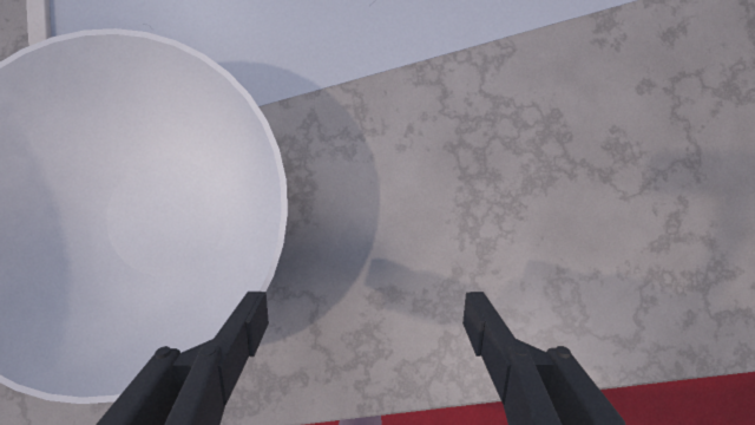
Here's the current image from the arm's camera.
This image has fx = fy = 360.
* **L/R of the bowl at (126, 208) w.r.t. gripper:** left
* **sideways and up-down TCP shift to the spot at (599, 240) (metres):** right: 0.157; up: 0.001
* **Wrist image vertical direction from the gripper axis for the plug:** up
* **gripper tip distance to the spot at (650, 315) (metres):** 0.201
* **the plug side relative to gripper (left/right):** left
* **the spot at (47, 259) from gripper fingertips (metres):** 0.201
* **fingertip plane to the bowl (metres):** 0.083
